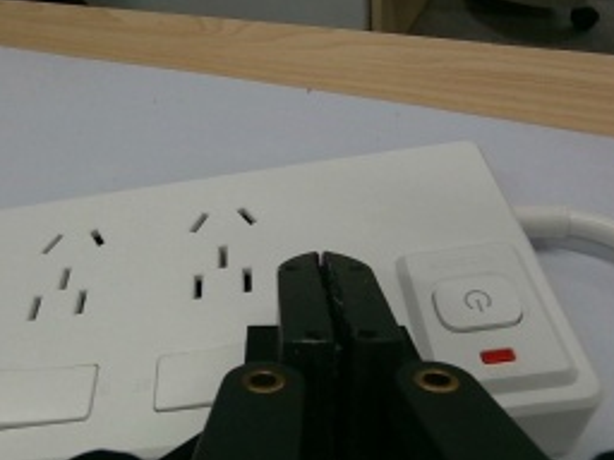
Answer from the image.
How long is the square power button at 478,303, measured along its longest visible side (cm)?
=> 1.8
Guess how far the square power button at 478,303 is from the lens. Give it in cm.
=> 11.5
